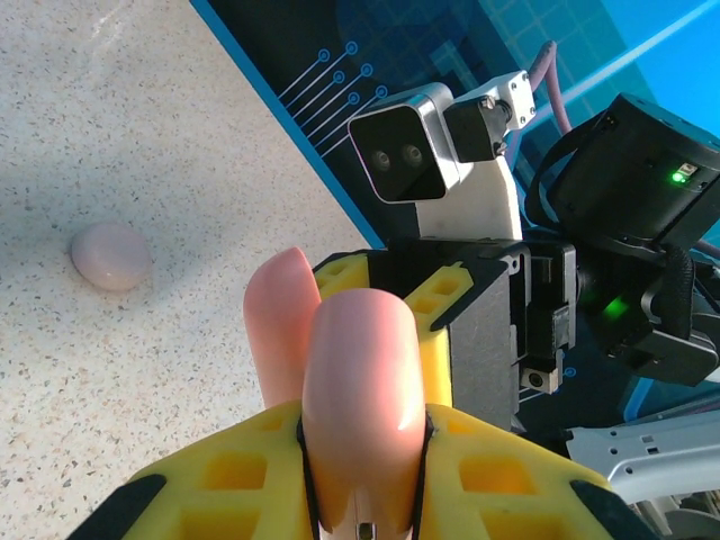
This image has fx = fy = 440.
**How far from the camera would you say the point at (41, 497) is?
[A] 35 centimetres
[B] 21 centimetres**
[B] 21 centimetres

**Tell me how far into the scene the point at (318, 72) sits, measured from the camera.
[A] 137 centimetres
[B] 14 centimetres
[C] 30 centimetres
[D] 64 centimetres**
[D] 64 centimetres

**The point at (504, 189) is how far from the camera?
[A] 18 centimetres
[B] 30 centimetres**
[A] 18 centimetres

